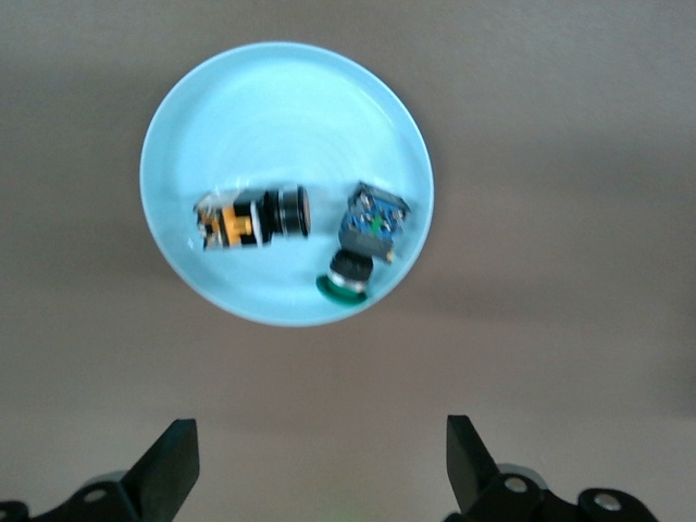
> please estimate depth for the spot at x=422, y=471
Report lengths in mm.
Roughly 414 mm.
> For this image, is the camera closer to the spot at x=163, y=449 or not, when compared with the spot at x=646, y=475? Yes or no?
Yes.
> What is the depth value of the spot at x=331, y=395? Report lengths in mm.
Roughly 366 mm.
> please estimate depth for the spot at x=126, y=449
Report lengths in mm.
Roughly 387 mm.
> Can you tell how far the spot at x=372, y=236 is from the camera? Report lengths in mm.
Roughly 270 mm.
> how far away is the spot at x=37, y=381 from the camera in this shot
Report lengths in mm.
Roughly 349 mm.
